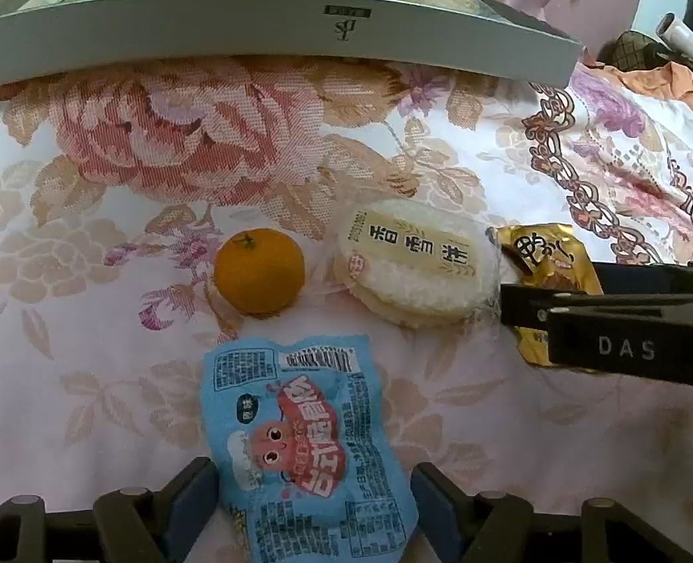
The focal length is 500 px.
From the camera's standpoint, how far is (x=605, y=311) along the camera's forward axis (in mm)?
149

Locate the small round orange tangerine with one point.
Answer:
(259,270)

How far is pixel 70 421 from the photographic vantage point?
0.142 m

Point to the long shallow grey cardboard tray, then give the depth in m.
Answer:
[242, 40], 0.217 m

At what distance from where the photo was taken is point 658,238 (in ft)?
1.021

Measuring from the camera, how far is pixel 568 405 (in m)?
0.194

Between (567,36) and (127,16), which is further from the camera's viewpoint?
(567,36)

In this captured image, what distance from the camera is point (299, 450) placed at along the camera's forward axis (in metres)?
0.149

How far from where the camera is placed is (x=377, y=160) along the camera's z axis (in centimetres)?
28.6

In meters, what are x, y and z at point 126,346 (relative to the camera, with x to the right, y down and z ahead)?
(-0.082, 0.022, 0.171)

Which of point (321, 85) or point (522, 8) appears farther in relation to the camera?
point (522, 8)

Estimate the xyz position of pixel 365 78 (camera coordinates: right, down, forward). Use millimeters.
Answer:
(12, -120, 275)

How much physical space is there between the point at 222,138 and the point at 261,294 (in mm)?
109

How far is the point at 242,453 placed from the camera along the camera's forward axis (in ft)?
0.480

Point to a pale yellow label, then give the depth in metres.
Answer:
(419, 241), 0.217 metres

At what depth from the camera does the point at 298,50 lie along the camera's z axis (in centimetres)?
23.2

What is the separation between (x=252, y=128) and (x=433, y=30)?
4.41 inches

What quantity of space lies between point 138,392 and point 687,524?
22.9 centimetres

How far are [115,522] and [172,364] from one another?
0.096 meters

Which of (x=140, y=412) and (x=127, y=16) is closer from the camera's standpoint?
(x=140, y=412)

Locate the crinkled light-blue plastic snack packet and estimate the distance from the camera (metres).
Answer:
(308, 458), 0.147 metres
